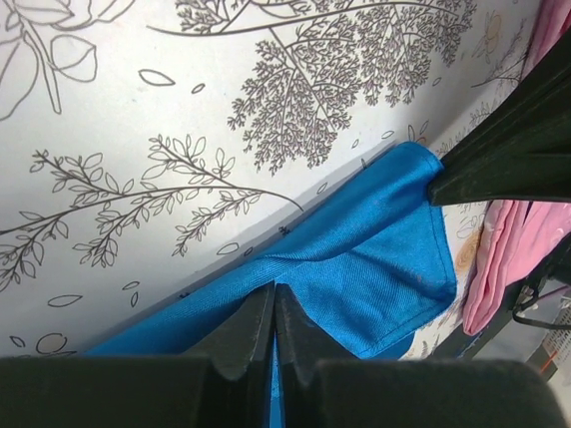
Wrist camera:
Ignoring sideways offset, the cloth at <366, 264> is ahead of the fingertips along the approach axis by 0.023 m.
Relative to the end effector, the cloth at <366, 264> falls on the right.
